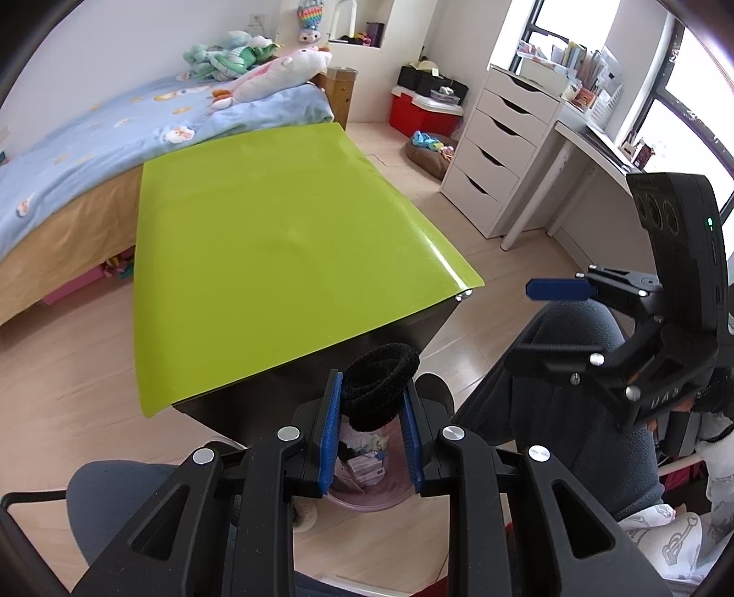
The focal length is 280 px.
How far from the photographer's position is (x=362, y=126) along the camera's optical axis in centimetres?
159.6

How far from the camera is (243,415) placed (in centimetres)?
34.4

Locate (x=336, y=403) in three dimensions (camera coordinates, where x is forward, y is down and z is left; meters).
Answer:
(0.098, 0.033, 0.012)

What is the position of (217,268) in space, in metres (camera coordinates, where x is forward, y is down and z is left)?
(0.315, -0.053, 0.192)

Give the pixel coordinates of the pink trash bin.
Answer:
[370,492]

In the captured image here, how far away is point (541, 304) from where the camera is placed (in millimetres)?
975

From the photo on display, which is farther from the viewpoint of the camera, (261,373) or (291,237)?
(291,237)

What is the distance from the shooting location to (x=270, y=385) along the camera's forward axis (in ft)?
0.970

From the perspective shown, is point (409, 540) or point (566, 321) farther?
point (409, 540)

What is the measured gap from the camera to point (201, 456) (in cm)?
6.3

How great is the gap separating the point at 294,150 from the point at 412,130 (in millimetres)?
1380

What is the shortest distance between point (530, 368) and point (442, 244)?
1.107ft

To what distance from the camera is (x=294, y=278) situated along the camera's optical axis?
0.329 metres

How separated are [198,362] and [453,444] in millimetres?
267

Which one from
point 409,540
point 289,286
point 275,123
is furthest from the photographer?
point 275,123

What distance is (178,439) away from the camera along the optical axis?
497mm

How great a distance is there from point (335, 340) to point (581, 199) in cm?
148.6

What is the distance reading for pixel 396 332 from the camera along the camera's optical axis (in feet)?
1.190

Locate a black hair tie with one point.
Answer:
(381, 386)
